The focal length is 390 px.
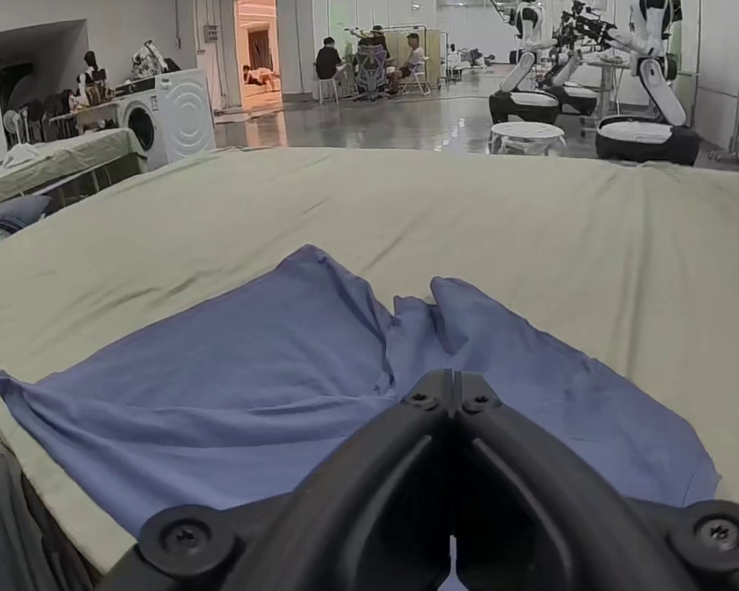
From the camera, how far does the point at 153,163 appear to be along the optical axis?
103.49 inches

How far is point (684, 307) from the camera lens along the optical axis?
35.9 cm

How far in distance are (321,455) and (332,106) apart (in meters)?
6.78

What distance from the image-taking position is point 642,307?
0.38m

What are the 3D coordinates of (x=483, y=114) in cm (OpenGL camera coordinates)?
(146.4, 238.6, -457.1)

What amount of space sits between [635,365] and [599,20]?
2.31 metres

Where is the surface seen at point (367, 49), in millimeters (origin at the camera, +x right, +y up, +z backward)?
(-190, 4062, -5616)

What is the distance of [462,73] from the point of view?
610.5cm

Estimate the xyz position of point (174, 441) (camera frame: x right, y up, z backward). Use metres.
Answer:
(-0.172, -0.132, -0.307)

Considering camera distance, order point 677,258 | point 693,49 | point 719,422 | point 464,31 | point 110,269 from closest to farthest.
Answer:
point 719,422 < point 677,258 < point 110,269 < point 693,49 < point 464,31

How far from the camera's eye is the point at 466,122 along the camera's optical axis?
4.29 meters

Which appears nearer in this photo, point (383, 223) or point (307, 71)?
point (383, 223)

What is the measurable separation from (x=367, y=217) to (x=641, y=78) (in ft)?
7.82

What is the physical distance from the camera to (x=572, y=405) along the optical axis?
0.28 m

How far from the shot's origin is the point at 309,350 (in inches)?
15.70

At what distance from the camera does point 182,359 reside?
0.40 meters

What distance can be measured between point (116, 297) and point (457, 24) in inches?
300.71

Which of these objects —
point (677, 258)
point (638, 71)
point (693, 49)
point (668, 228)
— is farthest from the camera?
point (693, 49)

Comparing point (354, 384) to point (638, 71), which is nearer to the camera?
point (354, 384)

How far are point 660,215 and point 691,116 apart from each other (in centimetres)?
391.7

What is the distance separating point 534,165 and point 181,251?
83.5 cm

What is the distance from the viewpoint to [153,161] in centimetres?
261.7

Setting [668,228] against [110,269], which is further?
[110,269]
